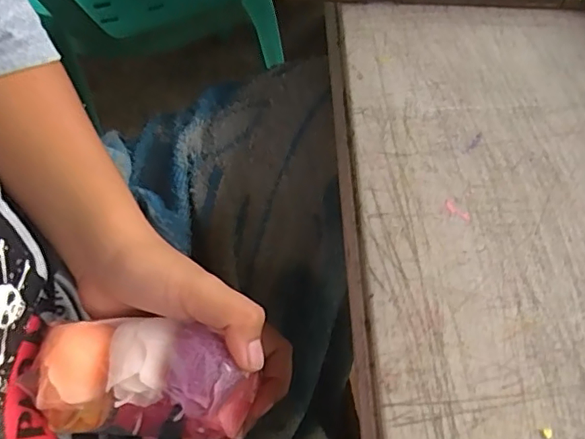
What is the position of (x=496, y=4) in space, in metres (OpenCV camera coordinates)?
(0.137, -0.144, 0.325)

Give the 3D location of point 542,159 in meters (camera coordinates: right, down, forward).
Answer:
(0.137, -0.033, 0.266)

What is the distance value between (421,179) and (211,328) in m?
0.132

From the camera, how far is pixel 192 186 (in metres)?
0.375

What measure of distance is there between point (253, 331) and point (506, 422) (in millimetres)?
123

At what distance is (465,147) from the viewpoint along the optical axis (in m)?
0.272

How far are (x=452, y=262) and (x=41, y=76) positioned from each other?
27.0cm

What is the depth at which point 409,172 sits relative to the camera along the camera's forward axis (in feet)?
0.874

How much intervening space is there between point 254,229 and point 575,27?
0.867 ft

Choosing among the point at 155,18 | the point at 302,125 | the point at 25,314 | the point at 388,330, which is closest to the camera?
the point at 388,330

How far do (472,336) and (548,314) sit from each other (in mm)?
37

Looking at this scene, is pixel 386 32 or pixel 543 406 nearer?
pixel 543 406

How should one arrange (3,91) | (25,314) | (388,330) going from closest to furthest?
(388,330)
(25,314)
(3,91)

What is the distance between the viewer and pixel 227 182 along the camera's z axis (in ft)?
1.233

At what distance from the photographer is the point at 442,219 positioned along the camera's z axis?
0.252 meters

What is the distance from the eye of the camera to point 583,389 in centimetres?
20.8

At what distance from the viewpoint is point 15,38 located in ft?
1.060

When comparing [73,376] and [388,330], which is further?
[73,376]

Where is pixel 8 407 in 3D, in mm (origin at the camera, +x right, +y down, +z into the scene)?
(-141, 94, 281)

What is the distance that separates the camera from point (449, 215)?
0.253 metres

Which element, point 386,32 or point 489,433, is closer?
point 489,433

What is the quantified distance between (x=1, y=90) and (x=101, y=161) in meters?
0.068

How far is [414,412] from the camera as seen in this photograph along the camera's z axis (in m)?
0.210
